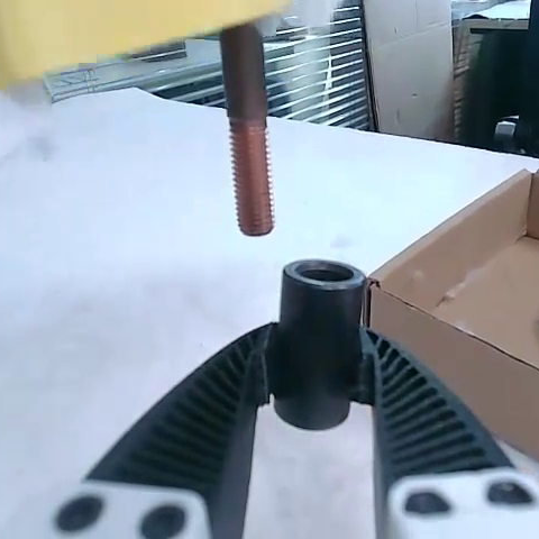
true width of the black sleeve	2.2 cm.
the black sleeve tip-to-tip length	4.2 cm.
